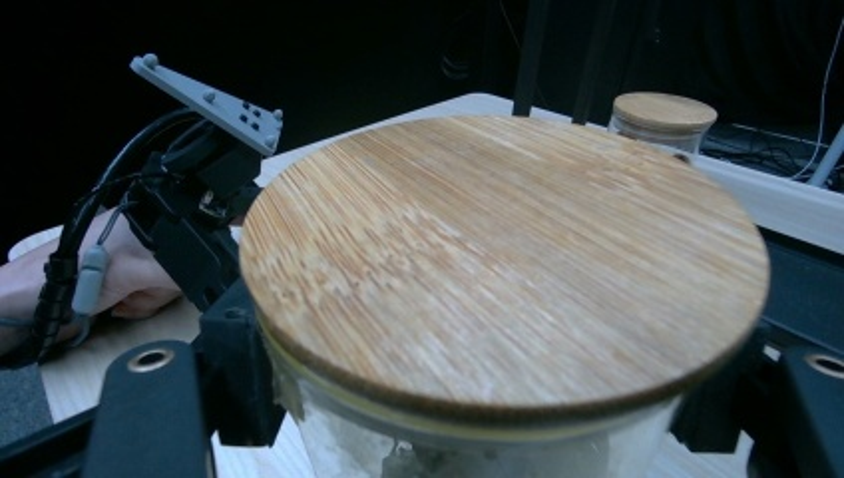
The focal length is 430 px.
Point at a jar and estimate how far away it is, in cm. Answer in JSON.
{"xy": [665, 120], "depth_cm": 28.7}
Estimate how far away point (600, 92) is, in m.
1.620
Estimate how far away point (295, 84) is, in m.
1.186
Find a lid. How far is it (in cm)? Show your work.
Position in the image: (504, 269)
Opposite edges: (241, 259), (766, 277)
Size in the image = sqrt((766 - 241)^2 + (277 - 259)^2) = 525 px
Physical size: about 8.5 cm
Distance from the camera = focal length * physical size / size in the image = 430 * 8.5 / 525 = 7.0 cm
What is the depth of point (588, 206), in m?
0.084
